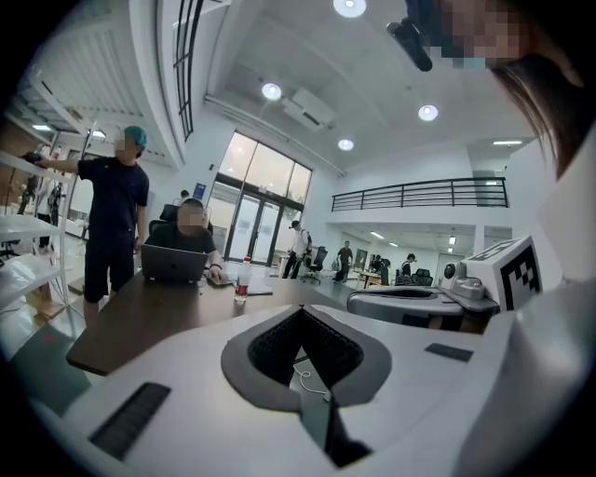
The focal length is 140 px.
Point 178,156 lies at roughly 249 cm from the camera.
Measured point to point, point 338,153 and point 178,156 are 548 cm apart.
The distance between the lens and point 219,270 is 80 cm.
Ranking point 338,153 and point 239,253 by depth, the farther comes out as point 338,153.
Relative to the camera, point 374,129 sits at a depth of 362 cm.
Point 204,200 lies at roughly 345 cm from the camera.
